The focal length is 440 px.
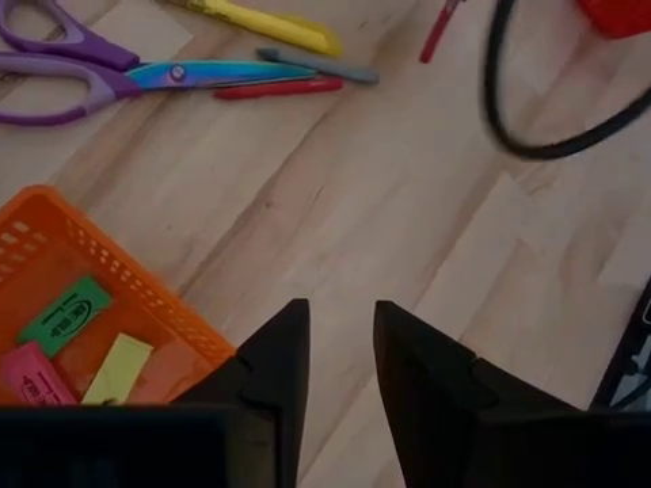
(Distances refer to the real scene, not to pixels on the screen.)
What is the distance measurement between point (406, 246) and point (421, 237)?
1.4cm

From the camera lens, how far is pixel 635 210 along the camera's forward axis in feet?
1.397

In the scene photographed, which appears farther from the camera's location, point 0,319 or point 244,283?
point 244,283

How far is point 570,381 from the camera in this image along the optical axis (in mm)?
379

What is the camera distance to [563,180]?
1.282ft

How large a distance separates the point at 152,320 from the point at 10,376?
7.2cm

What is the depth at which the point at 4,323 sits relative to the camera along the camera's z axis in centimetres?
21.8

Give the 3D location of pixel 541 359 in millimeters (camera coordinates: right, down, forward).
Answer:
(178, 96, 368)

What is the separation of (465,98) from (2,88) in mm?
313

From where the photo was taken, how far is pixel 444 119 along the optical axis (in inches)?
13.49

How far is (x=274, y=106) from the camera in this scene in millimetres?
288

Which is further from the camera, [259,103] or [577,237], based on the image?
[577,237]

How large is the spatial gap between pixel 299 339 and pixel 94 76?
0.227 meters

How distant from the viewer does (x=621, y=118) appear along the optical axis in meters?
0.427

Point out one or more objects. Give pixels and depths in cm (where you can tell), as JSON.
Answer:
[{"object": "orange bin", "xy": [33, 244], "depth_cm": 21.4}, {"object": "thin red stick", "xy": [277, 88], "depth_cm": 28.3}, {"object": "green eraser", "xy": [64, 319], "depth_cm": 22.3}, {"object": "yellow stick", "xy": [263, 25], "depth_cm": 28.0}, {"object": "grey pen", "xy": [318, 65], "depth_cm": 29.3}, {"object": "black cable", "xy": [544, 151]}]

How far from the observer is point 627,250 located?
1.372ft

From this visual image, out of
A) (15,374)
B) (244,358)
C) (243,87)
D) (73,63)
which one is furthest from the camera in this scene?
(243,87)

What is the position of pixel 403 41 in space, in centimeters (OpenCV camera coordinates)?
(5.8, -15.2, 33.2)
